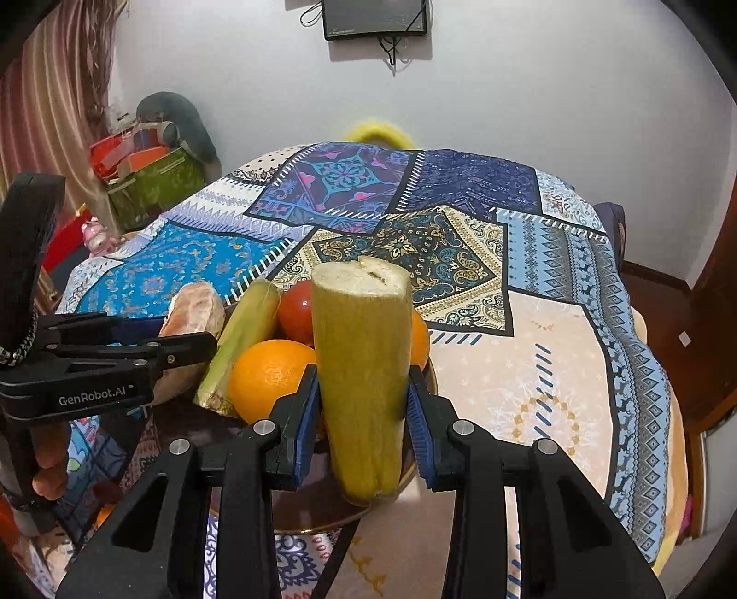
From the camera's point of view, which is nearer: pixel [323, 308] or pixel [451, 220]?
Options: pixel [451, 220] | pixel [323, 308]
pixel [323, 308]
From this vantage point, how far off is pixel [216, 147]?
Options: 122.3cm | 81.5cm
122.3cm
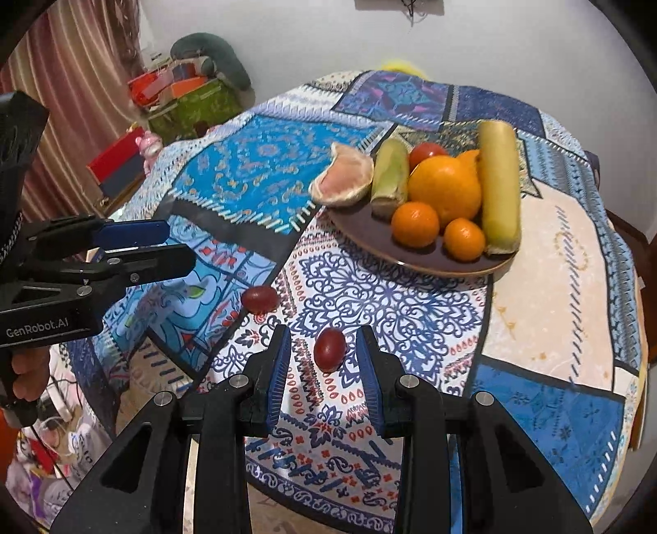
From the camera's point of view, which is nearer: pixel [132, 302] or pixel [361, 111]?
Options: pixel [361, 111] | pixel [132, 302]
pixel [132, 302]
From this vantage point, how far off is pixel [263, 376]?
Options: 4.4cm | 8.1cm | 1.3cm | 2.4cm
8.1cm
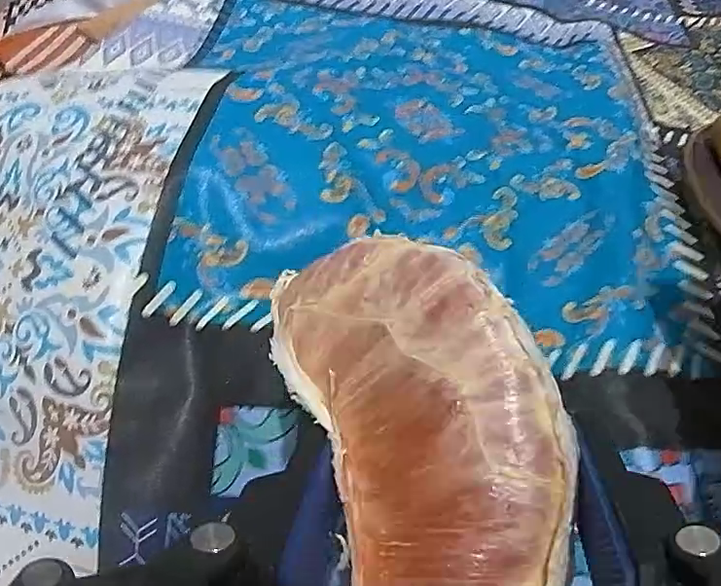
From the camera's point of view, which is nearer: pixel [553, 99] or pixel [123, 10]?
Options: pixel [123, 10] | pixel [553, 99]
pixel [553, 99]
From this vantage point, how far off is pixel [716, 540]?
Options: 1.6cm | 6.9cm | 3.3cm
6.9cm
